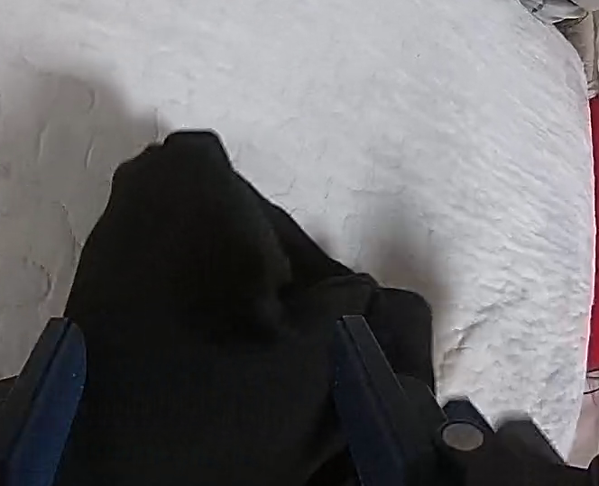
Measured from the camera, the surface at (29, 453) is 7.6 centimetres away.
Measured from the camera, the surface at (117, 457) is 15.9 centimetres away.
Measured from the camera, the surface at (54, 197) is 16.7 centimetres away.
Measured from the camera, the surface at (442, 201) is 34.1 centimetres away.
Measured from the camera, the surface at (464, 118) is 37.1 centimetres away.
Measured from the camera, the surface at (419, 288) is 31.8 centimetres away.
